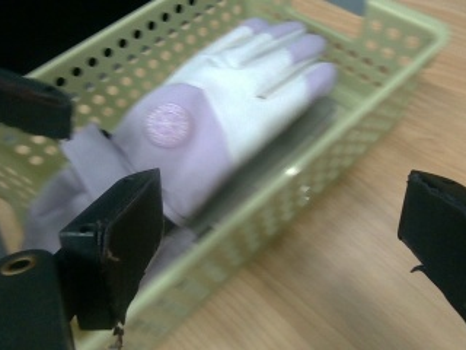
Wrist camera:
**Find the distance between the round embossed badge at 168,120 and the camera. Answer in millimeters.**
201

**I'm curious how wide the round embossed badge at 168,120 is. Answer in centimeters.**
3.0

